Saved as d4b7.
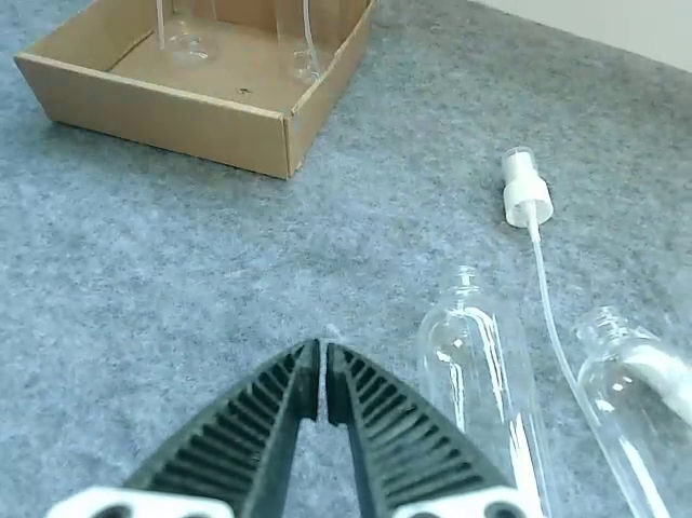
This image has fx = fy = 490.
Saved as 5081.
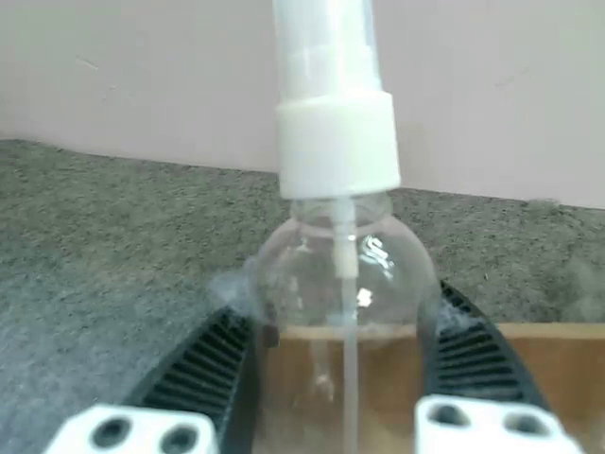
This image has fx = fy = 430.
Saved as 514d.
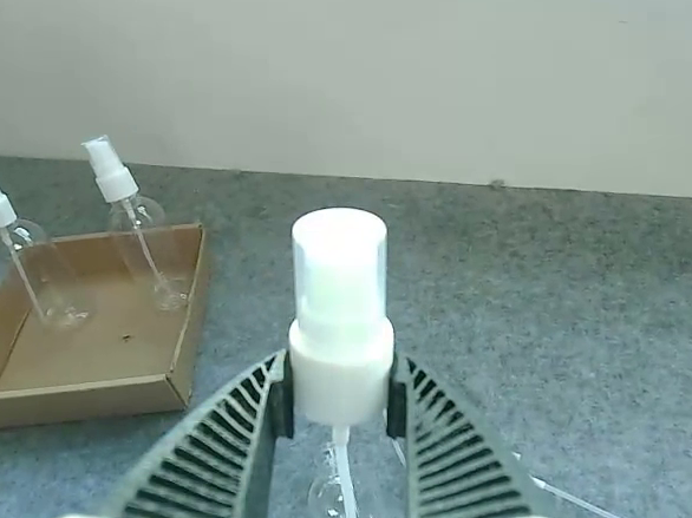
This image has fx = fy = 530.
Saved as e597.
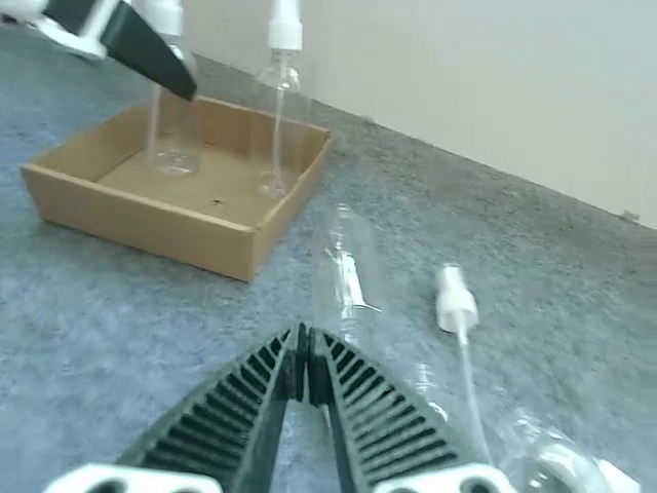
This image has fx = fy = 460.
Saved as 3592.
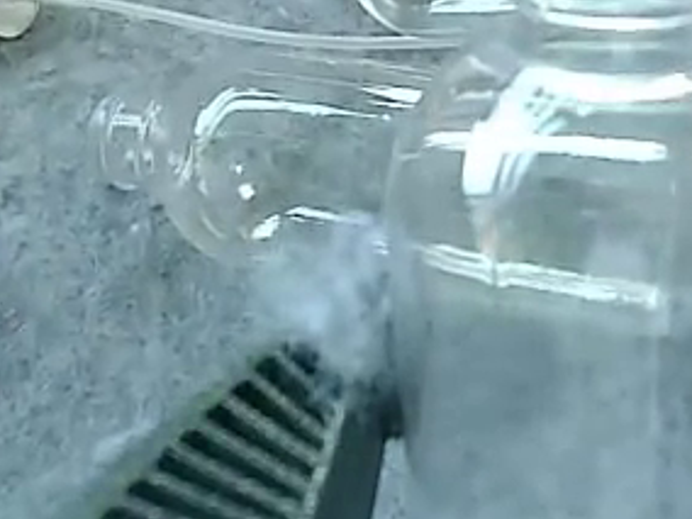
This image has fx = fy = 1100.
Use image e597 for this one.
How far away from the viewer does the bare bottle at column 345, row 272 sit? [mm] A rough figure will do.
305 mm
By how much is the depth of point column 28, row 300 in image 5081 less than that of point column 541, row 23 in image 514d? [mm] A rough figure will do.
177 mm
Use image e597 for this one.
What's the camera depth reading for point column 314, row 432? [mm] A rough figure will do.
218 mm
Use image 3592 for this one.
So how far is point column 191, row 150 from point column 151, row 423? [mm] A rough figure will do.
61 mm
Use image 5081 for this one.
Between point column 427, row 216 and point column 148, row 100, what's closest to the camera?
point column 427, row 216
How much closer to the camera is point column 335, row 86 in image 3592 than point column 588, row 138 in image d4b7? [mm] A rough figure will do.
68 mm
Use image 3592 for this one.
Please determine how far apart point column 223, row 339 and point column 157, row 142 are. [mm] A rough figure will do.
52 mm
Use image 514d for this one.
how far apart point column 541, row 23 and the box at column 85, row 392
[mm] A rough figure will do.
410 mm
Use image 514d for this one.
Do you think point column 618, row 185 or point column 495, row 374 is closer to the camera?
point column 495, row 374
